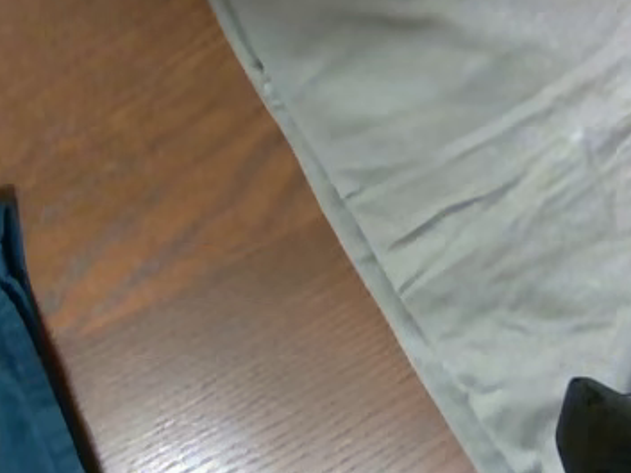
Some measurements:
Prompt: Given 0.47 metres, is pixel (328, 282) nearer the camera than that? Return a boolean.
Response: True

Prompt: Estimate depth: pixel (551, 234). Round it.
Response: Depth: 0.28 metres.

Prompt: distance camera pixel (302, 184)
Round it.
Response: It's 0.27 metres away.

